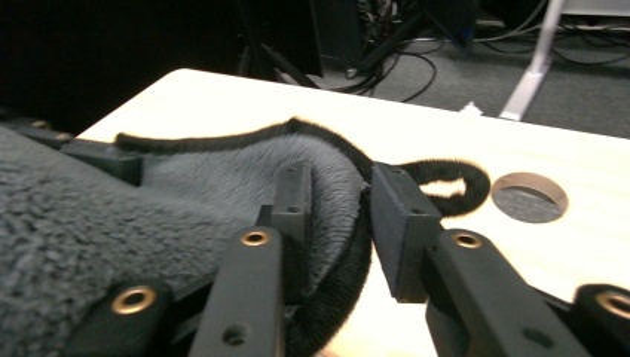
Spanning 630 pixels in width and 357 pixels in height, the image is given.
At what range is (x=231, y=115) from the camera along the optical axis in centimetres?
40.6

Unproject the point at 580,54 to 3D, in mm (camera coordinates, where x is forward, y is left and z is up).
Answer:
(1317, -1097, 515)

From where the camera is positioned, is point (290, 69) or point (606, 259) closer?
point (606, 259)

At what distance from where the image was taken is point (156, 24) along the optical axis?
1106 millimetres

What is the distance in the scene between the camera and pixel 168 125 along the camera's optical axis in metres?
0.422

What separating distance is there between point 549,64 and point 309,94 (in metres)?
1.370

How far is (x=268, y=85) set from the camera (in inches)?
17.22

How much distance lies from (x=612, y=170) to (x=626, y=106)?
46.98 inches

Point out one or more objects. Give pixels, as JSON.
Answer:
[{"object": "cloth", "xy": [223, 179]}]

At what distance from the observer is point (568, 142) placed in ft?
0.856

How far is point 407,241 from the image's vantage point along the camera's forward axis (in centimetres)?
7.4

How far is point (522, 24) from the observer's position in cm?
145.9

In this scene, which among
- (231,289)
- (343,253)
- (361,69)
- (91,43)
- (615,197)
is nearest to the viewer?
(231,289)

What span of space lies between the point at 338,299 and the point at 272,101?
0.350m

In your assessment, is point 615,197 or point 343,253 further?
point 615,197

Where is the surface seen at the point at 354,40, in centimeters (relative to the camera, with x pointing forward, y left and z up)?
(141.5, -17.9, 60.9)

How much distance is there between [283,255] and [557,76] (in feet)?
5.185

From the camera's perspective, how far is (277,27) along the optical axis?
139.2 centimetres
